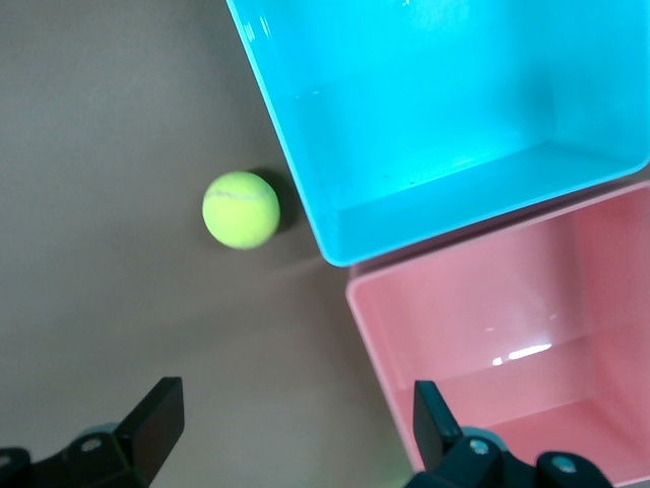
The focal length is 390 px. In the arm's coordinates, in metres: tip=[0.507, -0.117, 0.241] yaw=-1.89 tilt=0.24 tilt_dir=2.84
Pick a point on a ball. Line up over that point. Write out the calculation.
Ball: at (240, 202)
Spot straight below the gripper: (312, 218)
Error right in the picture ≈ -0.059 m
Error up in the picture ≈ 0.032 m
Picture right, in the arm's axes = (cos(yaw), sin(yaw)) = (cos(-1.89), sin(-1.89)) = (-0.314, -0.949)
Picture up, in the arm's axes = (-sin(yaw), cos(yaw)) = (0.949, -0.314)
Move = error right * picture right + error up * picture up = -0.059 * (-0.314, -0.949) + 0.032 * (0.949, -0.314) = (0.049, 0.046) m
New position = tip + move = (0.507, -0.117) + (0.049, 0.046) = (0.556, -0.071) m
Length of the move = sqrt(0.049^2 + 0.046^2) = 0.067 m
Lined up to begin with (within 0.02 m)? 0.067 >= 0.02, so no
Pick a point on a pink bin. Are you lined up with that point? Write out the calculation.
Pink bin: at (524, 317)
Spot straight below the gripper: (312, 218)
Error right in the picture ≈ 0.239 m
Error up in the picture ≈ -0.121 m
Picture right, in the arm's axes = (cos(yaw), sin(yaw)) = (cos(-1.89), sin(-1.89)) = (-0.314, -0.949)
Picture up, in the arm's axes = (-sin(yaw), cos(yaw)) = (0.949, -0.314)
Move = error right * picture right + error up * picture up = 0.239 * (-0.314, -0.949) + (-0.121) * (0.949, -0.314) = (-0.190, -0.189) m
New position = tip + move = (0.507, -0.117) + (-0.190, -0.189) = (0.317, -0.306) m
Length of the move = sqrt((-0.190)^2 + (-0.189)^2) = 0.268 m
Lined up (within 0.02 m)? 0.268 >= 0.02, so no
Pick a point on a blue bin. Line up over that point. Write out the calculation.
Blue bin: at (430, 117)
Spot straight below the gripper: (312, 218)
Error right in the picture ≈ 0.110 m
Error up in the picture ≈ 0.096 m
Picture right, in the arm's axes = (cos(yaw), sin(yaw)) = (cos(-1.89), sin(-1.89)) = (-0.314, -0.949)
Picture up, in the arm's axes = (-sin(yaw), cos(yaw)) = (0.949, -0.314)
Move = error right * picture right + error up * picture up = 0.110 * (-0.314, -0.949) + 0.096 * (0.949, -0.314) = (0.057, -0.135) m
New position = tip + move = (0.507, -0.117) + (0.057, -0.135) = (0.564, -0.252) m
Length of the move = sqrt(0.057^2 + (-0.135)^2) = 0.147 m
Lined up to begin with (within 0.02 m)? 0.147 >= 0.02, so no
